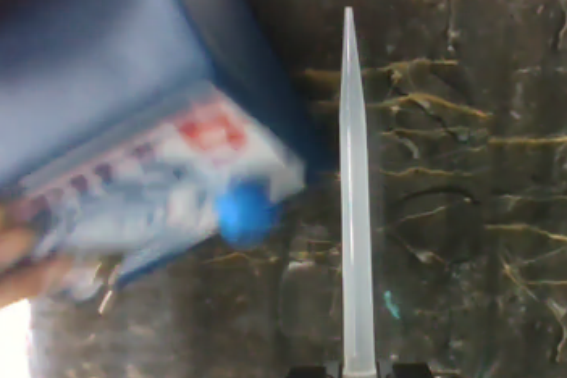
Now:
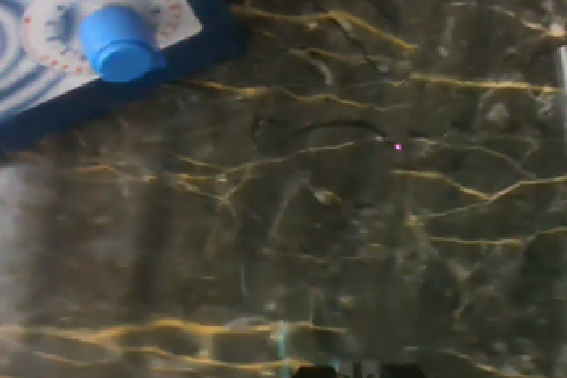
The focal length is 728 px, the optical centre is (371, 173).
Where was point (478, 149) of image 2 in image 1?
[560, 198]
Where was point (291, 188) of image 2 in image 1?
[396, 252]
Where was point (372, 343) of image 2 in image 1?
out of view
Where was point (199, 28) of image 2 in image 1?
moved
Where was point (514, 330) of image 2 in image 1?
out of view
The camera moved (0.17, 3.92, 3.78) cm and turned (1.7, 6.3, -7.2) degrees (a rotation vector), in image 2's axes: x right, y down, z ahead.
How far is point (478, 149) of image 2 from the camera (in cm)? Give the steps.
In image 1: (560, 198)
Lens distortion: small
Corrected for the turn = (560, 198) rotated by (-1.7, -6.3, 7.2) degrees = (471, 237)
Disparity in y = 237 − 149 = 88 px
Pixels from centre = 237 − 173 = 64 px
Depth = (focal length × move down − pixels from centre × move ahead) / disparity = (728 × 3.92 − 64 × 3.78) / 88 = (2853.76 − 241.92) / 88 = 2611.84 / 88 = 29.7 cm
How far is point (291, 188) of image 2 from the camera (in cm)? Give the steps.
In image 1: (396, 252)
Lens distortion: small
Corrected for the turn = (396, 252) rotated by (-1.7, -6.3, 7.2) degrees = (304, 272)
Disparity in y = 272 − 188 = 84 px
Pixels from centre = 272 − 173 = 99 px
Depth = (focal length × move down − pixels from centre × move ahead) / disparity = (728 × 3.92 − 99 × 3.78) / 84 = (2853.76 − 374.22) / 84 = 2479.54 / 84 = 29.5 cm
